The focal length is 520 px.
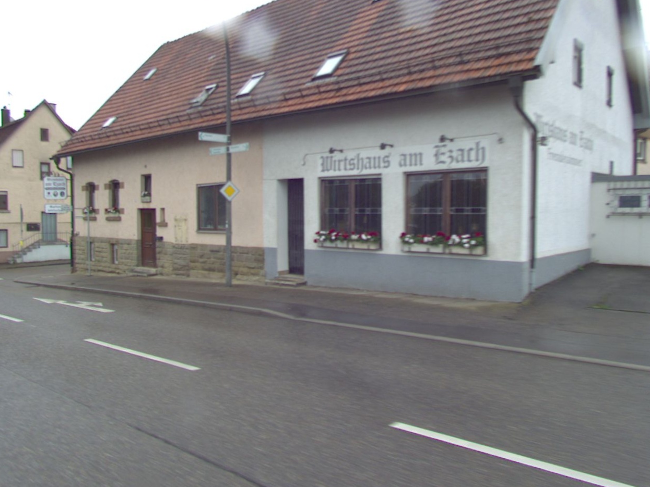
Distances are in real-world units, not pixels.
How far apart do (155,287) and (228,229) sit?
2.79m

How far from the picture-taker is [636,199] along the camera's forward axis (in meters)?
13.4

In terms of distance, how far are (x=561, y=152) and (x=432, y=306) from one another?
4693mm

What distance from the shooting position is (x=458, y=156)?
11040mm

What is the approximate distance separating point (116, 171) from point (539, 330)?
16.9 metres

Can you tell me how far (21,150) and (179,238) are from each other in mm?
23785

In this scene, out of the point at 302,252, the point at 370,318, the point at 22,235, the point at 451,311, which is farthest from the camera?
the point at 22,235

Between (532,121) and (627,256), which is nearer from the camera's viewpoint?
(532,121)

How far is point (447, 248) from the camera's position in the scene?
1130cm

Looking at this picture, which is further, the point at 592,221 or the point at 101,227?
the point at 101,227

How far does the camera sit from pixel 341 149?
42.9ft

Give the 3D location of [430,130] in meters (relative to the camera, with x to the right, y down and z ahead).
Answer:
(2.32, -2.42, 11.43)

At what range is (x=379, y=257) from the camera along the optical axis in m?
12.5

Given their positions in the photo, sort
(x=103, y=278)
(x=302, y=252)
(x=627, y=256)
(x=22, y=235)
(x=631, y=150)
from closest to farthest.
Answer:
(x=627, y=256), (x=302, y=252), (x=631, y=150), (x=103, y=278), (x=22, y=235)

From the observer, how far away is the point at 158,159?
18612 mm

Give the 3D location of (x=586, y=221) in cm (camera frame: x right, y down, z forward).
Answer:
(674, -56, 1356)

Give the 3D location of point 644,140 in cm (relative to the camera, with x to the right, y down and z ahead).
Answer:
(1113, -350, 1833)

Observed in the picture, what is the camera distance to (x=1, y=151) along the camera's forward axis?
112 feet

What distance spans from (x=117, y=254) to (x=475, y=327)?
15.4 meters

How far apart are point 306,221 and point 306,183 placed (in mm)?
982

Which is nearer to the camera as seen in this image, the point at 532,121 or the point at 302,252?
the point at 532,121

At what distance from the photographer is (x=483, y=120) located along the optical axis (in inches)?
419

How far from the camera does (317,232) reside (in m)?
13.7
